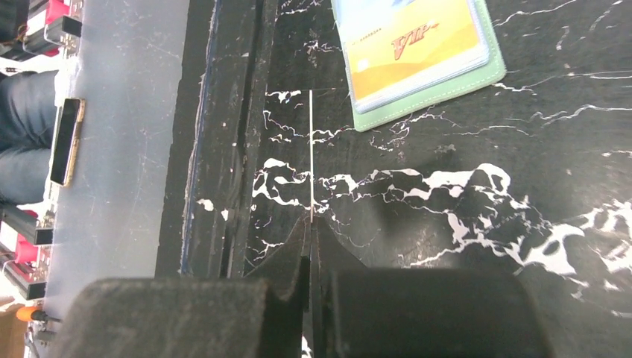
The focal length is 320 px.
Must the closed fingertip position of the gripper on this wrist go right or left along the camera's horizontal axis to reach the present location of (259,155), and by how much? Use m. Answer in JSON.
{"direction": "left", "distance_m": 0.048}

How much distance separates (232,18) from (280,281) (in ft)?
1.178

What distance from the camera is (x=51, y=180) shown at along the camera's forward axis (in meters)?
0.619

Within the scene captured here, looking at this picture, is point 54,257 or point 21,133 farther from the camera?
point 21,133

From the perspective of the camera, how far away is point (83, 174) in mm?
567

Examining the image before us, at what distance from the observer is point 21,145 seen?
2.745 feet

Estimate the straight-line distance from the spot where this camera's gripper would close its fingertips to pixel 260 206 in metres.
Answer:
0.167

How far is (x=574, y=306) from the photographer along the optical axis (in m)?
0.170

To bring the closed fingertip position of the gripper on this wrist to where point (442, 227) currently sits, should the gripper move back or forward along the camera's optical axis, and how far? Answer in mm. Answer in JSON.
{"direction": "forward", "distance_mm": 63}

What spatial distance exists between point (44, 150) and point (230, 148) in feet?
2.424

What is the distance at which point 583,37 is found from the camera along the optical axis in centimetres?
17.6

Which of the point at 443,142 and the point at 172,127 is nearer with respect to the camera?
the point at 443,142

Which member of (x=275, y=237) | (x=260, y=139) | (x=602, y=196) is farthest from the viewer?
(x=260, y=139)

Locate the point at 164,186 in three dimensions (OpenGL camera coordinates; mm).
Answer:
(-192, -5, -407)

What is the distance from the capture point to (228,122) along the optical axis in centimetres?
35.1

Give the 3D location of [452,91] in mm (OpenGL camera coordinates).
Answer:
(87, 58, -207)

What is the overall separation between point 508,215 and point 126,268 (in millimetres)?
473

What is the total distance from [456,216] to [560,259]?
5.8cm

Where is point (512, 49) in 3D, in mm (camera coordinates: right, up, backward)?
(120, 81, -196)

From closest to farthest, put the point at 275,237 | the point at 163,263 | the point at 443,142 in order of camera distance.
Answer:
the point at 443,142 → the point at 275,237 → the point at 163,263

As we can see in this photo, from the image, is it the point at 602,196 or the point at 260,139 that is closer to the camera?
the point at 602,196

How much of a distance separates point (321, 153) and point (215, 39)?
0.210 meters

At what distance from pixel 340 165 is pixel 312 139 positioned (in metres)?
0.037

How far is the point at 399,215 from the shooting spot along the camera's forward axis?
0.754 ft

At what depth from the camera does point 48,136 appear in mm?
807

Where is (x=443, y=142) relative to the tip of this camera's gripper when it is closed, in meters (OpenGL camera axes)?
(0.092, 0.044, -0.066)

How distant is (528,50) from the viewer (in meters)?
0.191
